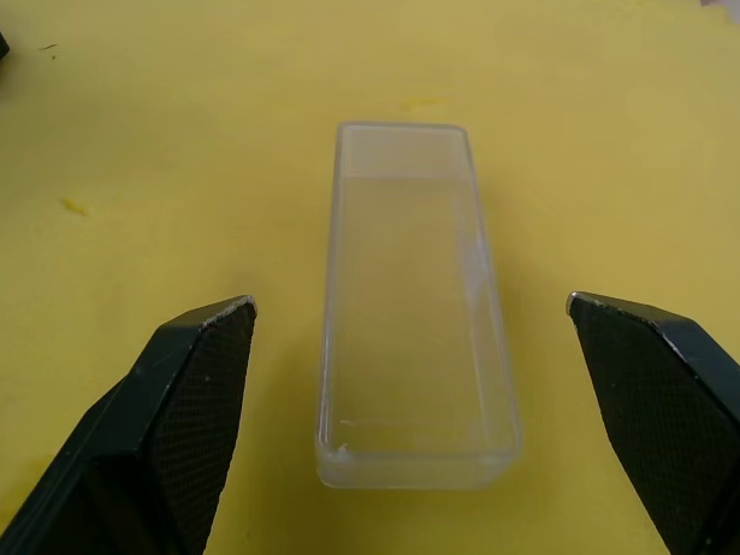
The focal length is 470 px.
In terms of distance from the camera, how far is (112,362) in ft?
0.325

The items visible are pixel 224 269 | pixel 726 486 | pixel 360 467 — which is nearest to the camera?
pixel 726 486

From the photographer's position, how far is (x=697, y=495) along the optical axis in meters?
0.063

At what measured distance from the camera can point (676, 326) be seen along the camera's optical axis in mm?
72

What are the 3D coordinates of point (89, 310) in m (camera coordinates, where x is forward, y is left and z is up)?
(0.107, 0.064, -0.007)

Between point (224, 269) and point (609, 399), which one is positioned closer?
point (609, 399)

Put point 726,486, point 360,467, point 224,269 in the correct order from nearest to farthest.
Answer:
point 726,486 < point 360,467 < point 224,269

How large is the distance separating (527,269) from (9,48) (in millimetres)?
192

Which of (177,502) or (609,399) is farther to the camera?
(609,399)

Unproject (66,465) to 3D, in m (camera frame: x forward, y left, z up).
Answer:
(0.056, 0.036, -0.022)

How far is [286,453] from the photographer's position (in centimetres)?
8.2

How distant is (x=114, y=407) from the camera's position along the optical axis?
0.199 feet

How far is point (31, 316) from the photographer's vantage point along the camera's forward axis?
0.347ft

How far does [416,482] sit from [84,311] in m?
0.082

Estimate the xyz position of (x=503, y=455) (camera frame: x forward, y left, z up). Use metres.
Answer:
(0.083, -0.024, -0.031)

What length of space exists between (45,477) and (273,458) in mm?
34

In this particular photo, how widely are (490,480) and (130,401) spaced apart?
59mm

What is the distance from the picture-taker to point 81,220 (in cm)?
12.3

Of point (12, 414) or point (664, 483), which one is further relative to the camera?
point (12, 414)

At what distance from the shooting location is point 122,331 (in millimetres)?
104

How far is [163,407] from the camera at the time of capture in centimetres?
6.0

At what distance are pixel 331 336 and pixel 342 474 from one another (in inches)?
1.17
